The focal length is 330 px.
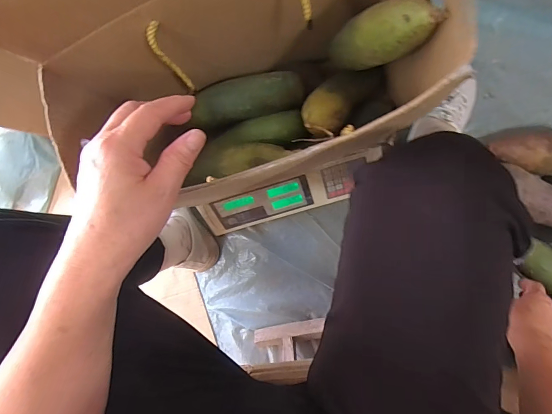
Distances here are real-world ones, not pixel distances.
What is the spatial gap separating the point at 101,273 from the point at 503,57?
70.1 centimetres

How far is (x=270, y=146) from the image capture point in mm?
426

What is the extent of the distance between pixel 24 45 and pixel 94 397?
28.7 cm

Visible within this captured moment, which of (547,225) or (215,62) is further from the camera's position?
(547,225)

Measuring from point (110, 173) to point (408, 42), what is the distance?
0.29 metres

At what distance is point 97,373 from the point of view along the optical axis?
24.3 centimetres

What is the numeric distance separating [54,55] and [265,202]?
37.7 centimetres

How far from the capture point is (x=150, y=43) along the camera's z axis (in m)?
0.32

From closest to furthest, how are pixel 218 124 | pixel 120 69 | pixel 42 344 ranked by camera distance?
pixel 42 344 → pixel 120 69 → pixel 218 124

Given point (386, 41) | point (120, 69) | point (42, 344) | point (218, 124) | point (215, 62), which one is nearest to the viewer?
point (42, 344)

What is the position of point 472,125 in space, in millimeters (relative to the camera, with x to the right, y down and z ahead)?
(353, -147, 588)

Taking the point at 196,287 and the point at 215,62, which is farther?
the point at 196,287

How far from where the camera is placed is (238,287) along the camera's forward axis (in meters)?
0.66

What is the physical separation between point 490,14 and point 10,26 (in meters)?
0.69

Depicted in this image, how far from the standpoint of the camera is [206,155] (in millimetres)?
485

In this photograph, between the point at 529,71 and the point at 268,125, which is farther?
the point at 529,71

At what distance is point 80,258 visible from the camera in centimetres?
20.6

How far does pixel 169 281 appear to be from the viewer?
0.68 meters

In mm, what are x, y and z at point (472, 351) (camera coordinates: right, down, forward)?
(142, 105, 236)

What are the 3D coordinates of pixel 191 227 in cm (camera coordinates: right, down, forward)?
(-15.7, 3.8, 60.4)

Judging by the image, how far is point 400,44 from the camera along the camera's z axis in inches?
12.40

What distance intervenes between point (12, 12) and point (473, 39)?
348 millimetres

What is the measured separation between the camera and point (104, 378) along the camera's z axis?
0.26 meters
